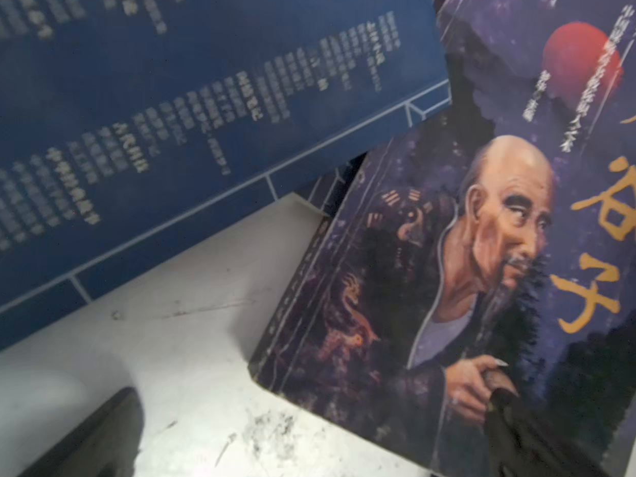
Query: Should you shift left or right to be lined up with the book at pixel (504, 259)? Tell me briefly.
Result: Right!
Query: How far forward along the approach axis does the book at pixel (504, 259) sit relative to the gripper's fingertips? Tell me briefly.
Result: Still 4.7 cm.
Query: On the wrist camera, does the arm need to shift up or down to be pointed dead at the book at pixel (504, 259)? Answer in a sentence.
Result: Head up to aim at the book at pixel (504, 259).
